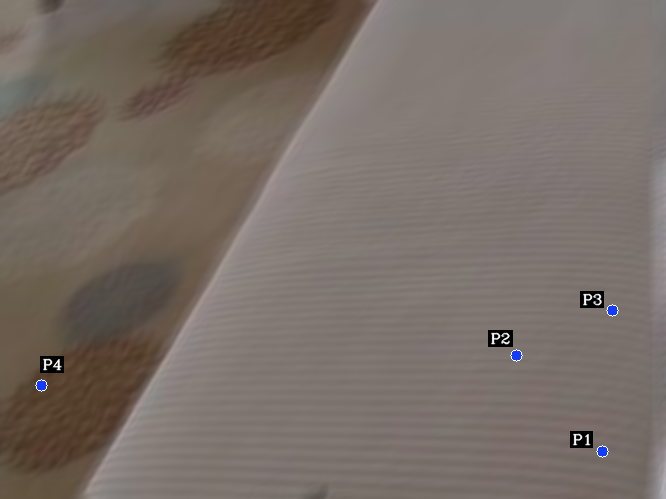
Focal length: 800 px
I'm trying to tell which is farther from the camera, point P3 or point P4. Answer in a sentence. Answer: I'd go with point P4.
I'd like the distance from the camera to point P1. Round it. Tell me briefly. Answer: Roughly 49 cm.
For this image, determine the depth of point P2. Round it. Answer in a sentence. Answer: It's 58 cm away.
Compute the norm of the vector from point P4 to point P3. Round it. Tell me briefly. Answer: Close to 106 cm.
